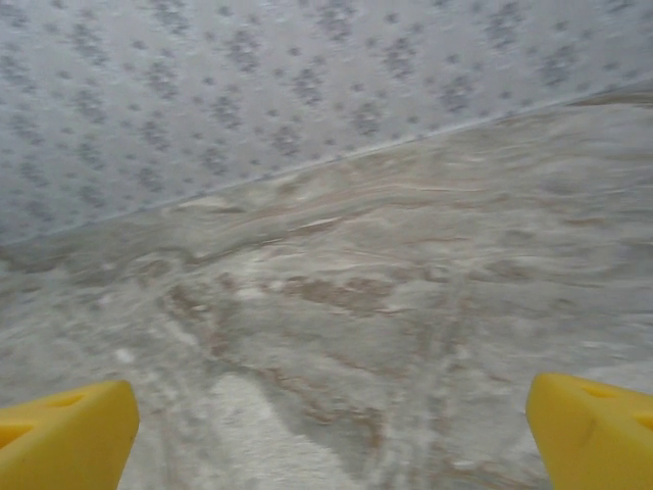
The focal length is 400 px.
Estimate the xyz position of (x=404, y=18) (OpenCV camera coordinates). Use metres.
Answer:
(0.084, -0.249, 0.434)

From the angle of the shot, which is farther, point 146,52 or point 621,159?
point 146,52

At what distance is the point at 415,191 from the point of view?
452 millimetres

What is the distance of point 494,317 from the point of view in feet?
1.062

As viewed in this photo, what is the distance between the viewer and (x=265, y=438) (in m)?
0.321

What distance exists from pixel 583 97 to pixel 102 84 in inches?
23.55

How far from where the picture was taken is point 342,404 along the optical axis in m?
0.318

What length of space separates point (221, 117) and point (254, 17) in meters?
0.138

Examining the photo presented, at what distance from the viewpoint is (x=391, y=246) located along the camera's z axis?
412mm

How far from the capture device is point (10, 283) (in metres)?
0.623

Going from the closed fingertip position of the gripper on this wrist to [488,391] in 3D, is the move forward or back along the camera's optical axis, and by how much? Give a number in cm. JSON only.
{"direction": "forward", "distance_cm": 19.5}

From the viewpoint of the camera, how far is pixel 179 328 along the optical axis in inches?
17.12

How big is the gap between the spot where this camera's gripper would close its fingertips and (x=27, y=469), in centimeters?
5.7

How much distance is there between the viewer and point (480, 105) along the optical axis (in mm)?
504

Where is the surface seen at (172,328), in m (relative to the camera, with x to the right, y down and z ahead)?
(-0.171, 0.091, 0.438)

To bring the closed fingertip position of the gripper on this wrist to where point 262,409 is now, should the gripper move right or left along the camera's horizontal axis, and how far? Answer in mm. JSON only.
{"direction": "left", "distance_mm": 57}

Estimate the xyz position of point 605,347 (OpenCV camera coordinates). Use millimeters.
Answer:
(198, 73, 281)

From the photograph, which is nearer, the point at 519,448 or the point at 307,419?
the point at 519,448

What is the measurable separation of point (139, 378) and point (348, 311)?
0.228 metres

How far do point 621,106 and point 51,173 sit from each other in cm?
77.8

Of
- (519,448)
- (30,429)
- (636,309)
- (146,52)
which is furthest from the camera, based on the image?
(146,52)

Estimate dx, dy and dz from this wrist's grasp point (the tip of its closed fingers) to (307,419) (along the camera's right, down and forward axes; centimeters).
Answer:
(-1.7, 10.5, 22.7)

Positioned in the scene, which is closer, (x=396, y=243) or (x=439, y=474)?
(x=439, y=474)

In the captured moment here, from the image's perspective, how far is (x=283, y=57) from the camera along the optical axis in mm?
471

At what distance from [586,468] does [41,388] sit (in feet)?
1.765

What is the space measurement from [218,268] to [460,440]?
1.054ft

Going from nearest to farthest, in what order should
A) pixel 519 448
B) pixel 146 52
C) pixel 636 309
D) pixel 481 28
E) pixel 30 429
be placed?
pixel 30 429 → pixel 519 448 → pixel 636 309 → pixel 481 28 → pixel 146 52
